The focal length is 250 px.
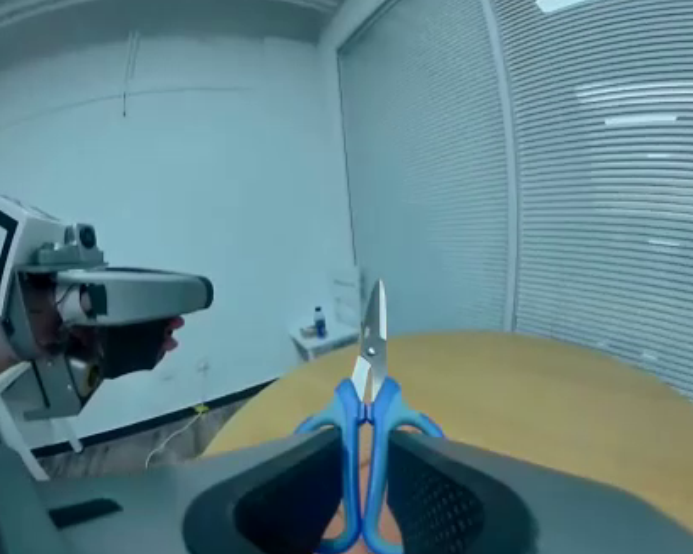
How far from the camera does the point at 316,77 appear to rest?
5.878 feet

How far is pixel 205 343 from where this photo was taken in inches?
65.28

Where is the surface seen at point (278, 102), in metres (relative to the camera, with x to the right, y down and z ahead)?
(-0.508, -1.275, 1.707)

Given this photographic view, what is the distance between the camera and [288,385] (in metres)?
0.591

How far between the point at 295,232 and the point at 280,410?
5.057 feet

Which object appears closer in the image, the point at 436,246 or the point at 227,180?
the point at 436,246

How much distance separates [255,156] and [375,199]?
35.57 inches

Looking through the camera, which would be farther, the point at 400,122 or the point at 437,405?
the point at 400,122

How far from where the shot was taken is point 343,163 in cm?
174.1

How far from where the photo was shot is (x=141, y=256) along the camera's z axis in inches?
56.46

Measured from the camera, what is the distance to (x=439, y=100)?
984mm

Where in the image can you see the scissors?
(360, 466)

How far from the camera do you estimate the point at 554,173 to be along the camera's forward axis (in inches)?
25.37

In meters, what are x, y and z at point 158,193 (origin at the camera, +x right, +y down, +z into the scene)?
(-1.194, -0.548, 1.446)

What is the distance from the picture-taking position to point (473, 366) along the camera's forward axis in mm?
566

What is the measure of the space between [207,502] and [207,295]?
0.143 metres

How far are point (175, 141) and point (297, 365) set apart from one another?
182.7 cm

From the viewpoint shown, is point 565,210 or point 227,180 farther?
point 227,180
